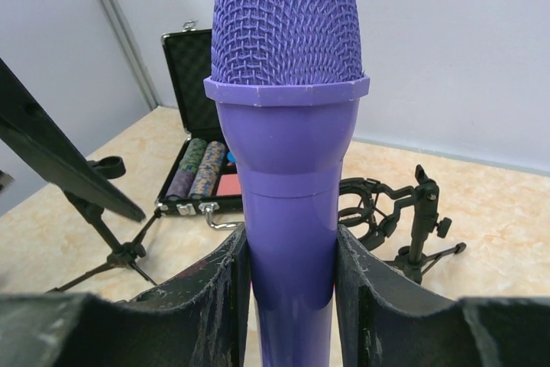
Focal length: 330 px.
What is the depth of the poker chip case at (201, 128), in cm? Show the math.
True size ≈ 35.1 cm
Edge pixels: (198, 213), (205, 30)
Size in pixels = √((205 − 198)² + (213 − 30)²) = 183 px
Distance = focal length × true size / size in pixels = 330 × 35.1 / 183 = 63.3 cm
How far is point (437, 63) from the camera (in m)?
0.581
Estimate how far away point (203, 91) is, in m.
0.693
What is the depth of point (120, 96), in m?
0.887
